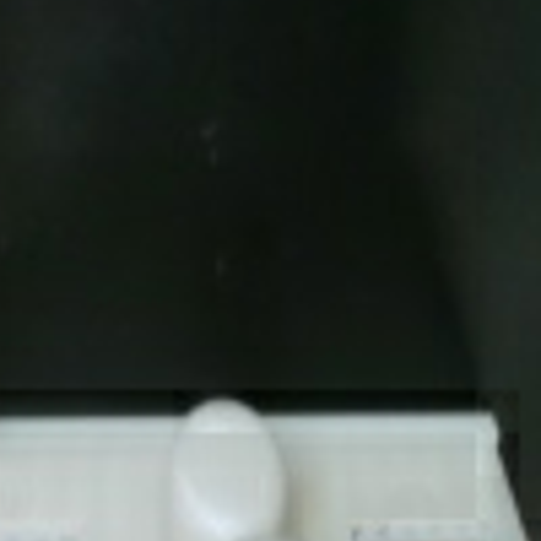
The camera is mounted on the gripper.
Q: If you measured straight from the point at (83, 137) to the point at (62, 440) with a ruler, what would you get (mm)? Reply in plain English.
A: I get 35 mm.
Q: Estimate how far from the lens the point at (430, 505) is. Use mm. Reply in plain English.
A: I'd estimate 161 mm.
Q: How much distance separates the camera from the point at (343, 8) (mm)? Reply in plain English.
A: I'd say 142 mm.
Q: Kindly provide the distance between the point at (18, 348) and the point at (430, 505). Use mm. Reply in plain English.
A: Just about 78 mm.
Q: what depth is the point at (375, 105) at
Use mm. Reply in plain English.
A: Looks like 149 mm.
